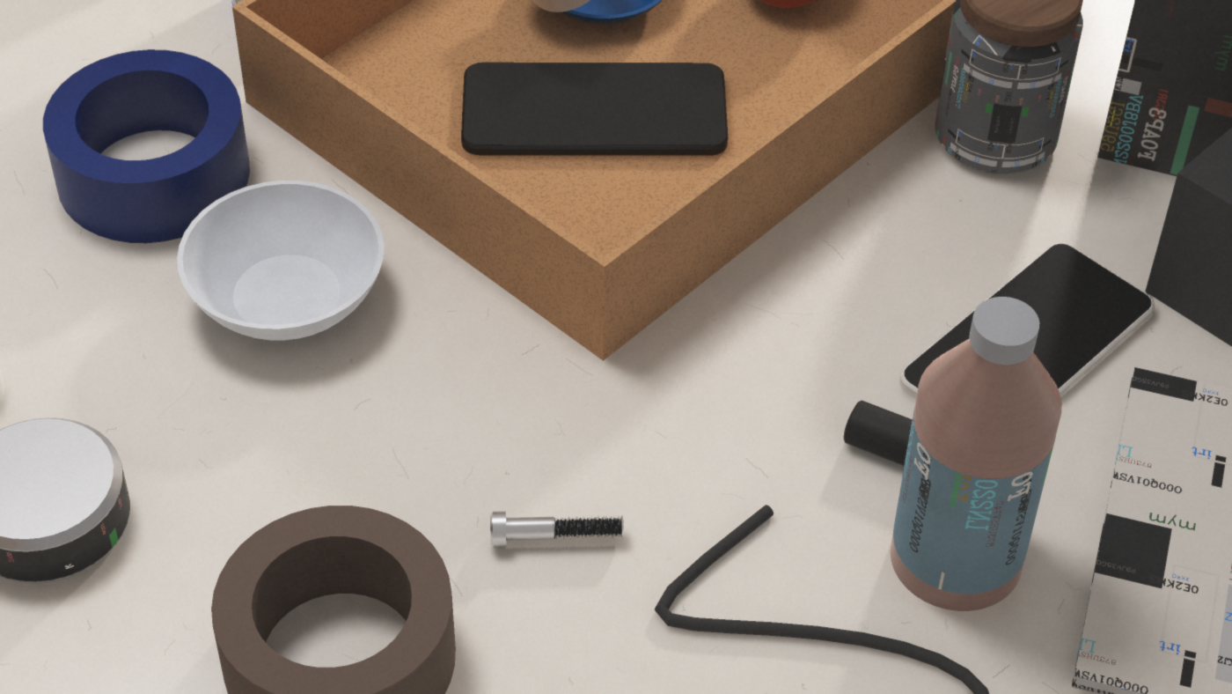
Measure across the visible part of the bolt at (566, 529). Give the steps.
Actual size ≈ 6.8 cm
Edges: (490, 529), (623, 529)
Size in pixels = 623 - 490 = 133 px
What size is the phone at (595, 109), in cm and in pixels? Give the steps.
Actual size ≈ 15.8 cm
Edges: (462, 109), (725, 109)
Size in pixels = 725 - 462 = 263 px
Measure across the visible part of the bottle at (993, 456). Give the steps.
Actual size ≈ 6.7 cm
Edges: (909, 436), (1047, 470)
Size in pixels = sqrt((1047 - 909)^2 + (470 - 436)^2) = 142 px
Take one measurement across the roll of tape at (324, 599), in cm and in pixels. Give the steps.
Actual size ≈ 11.4 cm
Edges: (212, 599), (451, 599)
Size in pixels = 451 - 212 = 239 px
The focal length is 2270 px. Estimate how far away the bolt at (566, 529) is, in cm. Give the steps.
Depth = focal length * actual size / size in pixels = 2270 * 6.8 / 133 = 116.1 cm
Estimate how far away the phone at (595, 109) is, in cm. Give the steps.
Depth = focal length * actual size / size in pixels = 2270 * 15.8 / 263 = 136.4 cm
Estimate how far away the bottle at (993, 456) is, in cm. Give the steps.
Depth = focal length * actual size / size in pixels = 2270 * 6.7 / 142 = 107.1 cm
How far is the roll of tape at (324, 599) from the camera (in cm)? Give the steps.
Depth = focal length * actual size / size in pixels = 2270 * 11.4 / 239 = 108.3 cm
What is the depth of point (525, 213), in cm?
122.0
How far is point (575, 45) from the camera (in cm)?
141.8
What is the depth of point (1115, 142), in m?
1.347
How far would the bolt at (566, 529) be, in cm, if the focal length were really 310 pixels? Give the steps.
Depth = focal length * actual size / size in pixels = 310 * 6.8 / 133 = 15.8 cm
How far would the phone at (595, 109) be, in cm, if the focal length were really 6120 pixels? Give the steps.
Depth = focal length * actual size / size in pixels = 6120 * 15.8 / 263 = 367.7 cm
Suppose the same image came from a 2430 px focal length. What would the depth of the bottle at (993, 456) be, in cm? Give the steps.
Depth = focal length * actual size / size in pixels = 2430 * 6.7 / 142 = 114.7 cm
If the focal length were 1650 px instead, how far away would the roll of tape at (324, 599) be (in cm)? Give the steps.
Depth = focal length * actual size / size in pixels = 1650 * 11.4 / 239 = 78.7 cm
